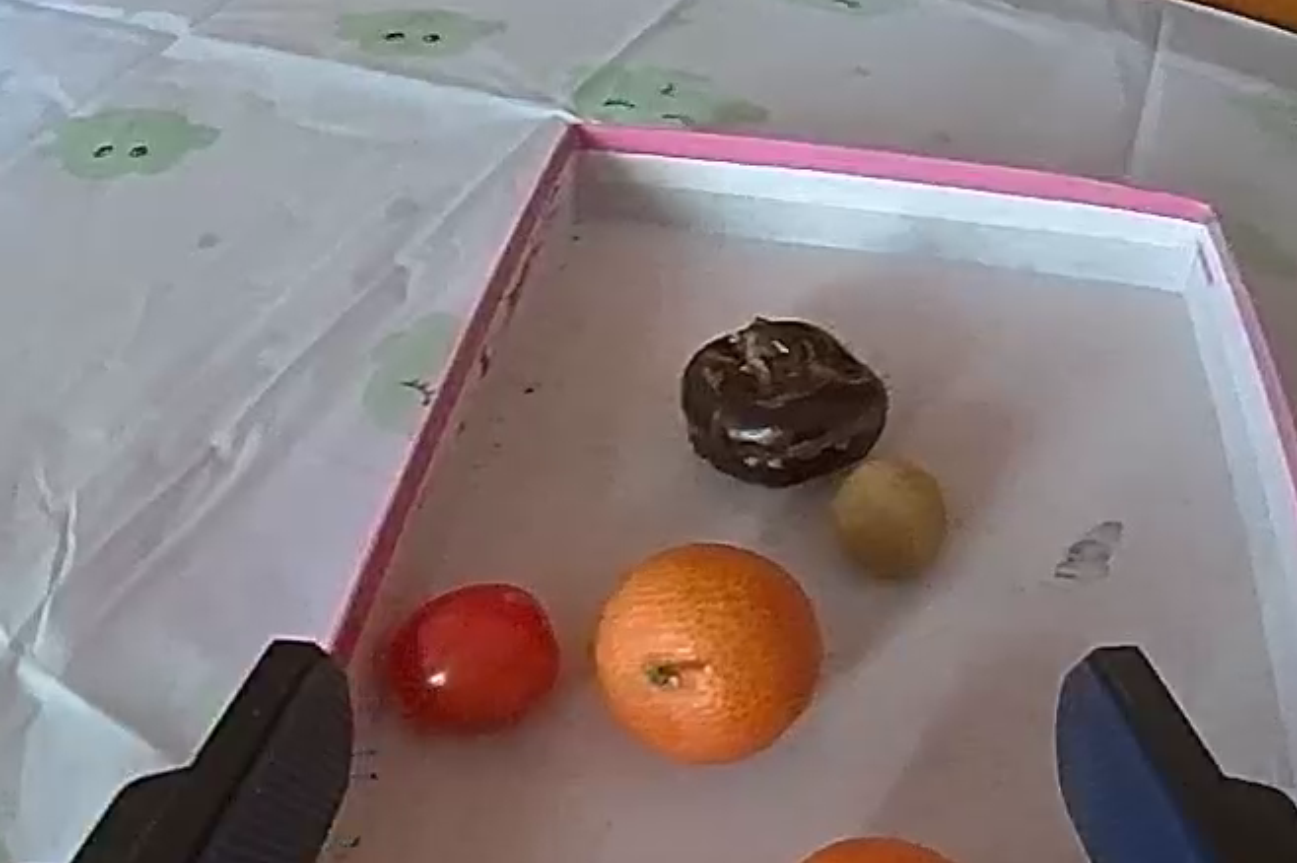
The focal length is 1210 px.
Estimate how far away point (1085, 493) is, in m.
0.28
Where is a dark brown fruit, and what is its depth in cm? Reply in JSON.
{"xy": [785, 404], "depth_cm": 25.8}
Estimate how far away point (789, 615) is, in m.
0.20
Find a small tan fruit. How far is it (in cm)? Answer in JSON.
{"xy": [889, 519], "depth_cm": 24.3}
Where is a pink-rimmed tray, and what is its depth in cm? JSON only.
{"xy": [1280, 465], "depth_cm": 25.0}
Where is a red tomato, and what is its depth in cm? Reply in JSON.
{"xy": [476, 657], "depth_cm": 20.8}
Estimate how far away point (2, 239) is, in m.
0.34
